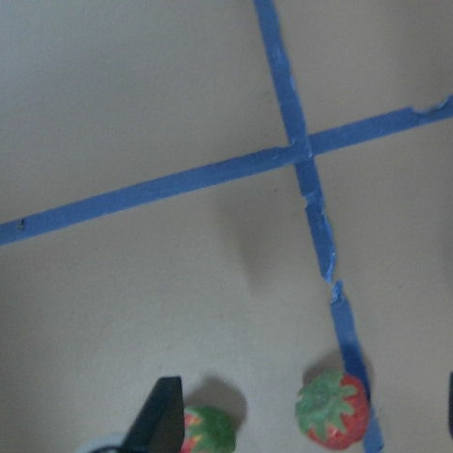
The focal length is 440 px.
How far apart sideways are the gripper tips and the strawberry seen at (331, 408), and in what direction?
0.009 meters to the right

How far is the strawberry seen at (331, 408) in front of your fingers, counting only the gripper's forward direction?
around 0.022 meters

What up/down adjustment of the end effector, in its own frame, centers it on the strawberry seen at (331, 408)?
0.020 meters down

